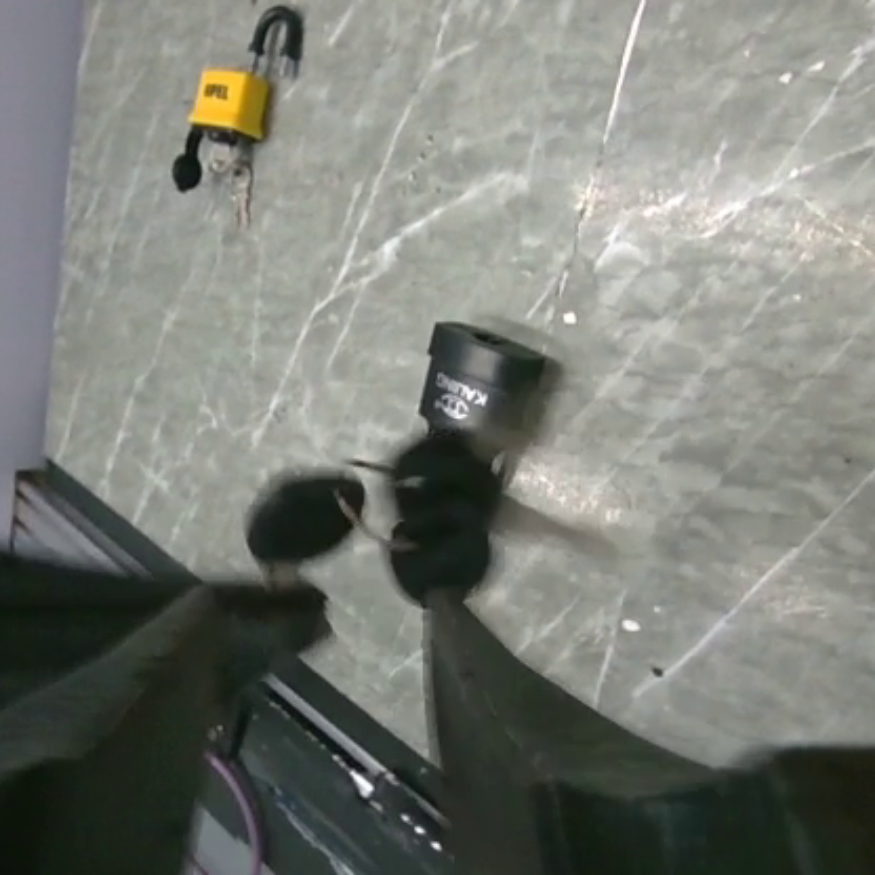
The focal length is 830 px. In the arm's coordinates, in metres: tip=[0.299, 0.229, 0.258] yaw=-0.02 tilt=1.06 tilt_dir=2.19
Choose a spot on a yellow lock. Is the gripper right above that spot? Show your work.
Yellow lock: at (232, 95)
Where the gripper would land: (809, 504)
Offset right in the image ≈ -0.323 m
Offset up in the image ≈ 0.228 m
Image right, in the arm's axes = (cos(yaw), sin(yaw)) = (cos(-0.02), sin(-0.02)) = (1.000, -0.020)
Image up, in the arm's axes = (-sin(yaw), cos(yaw)) = (0.020, 1.000)
Move = offset right × image right + offset up × image up = -0.323 × (1.000, -0.020) + 0.228 × (0.020, 1.000) = (-0.318, 0.234) m
Target = tip + move = (0.299, 0.229) + (-0.318, 0.234) = (-0.019, 0.463) m
Length of the move = √((-0.318)² + 0.234²) = 0.395 m
Lined up (within 0.02 m)? 0.395 ≥ 0.02, so no
